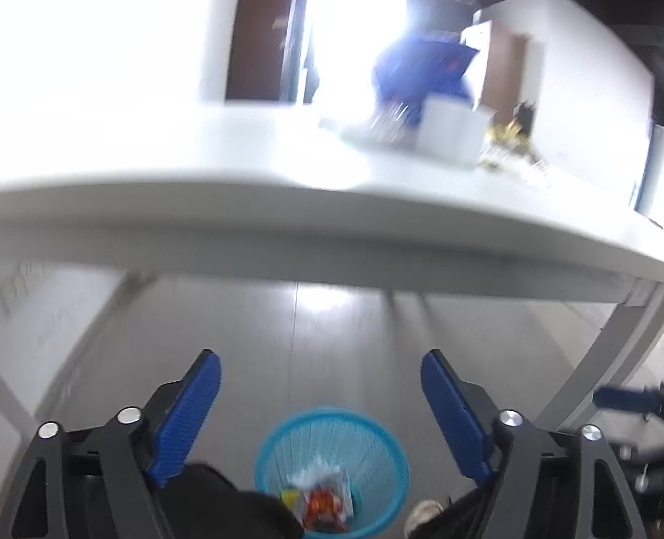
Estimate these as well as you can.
(1) What depth would a depth sensor at the camera report for the pale shoe located at column 422, row 514? Roughly is fine.
Solution: Around 519 mm.
(2) If I'm looking through this camera, how far away is the blue bag located at column 422, row 71? Roughly is fine.
Solution: 261 mm, roughly.
(3) Compute the depth of the white box located at column 452, row 130 in camera coordinates. Roughly is fine.
Solution: Looks like 251 mm.
(4) Check which of the white table located at column 265, row 224 and the wastebasket located at column 275, row 443 is farther from the camera.
Solution: The farther one is the wastebasket.
(5) depth from camera for the surface at column 449, row 289
Roughly is fine.
Solution: 169 mm.
(6) How far is the surface at column 457, row 483 from me, looking through this camera? Roughly is fine.
Solution: It's 620 mm away.
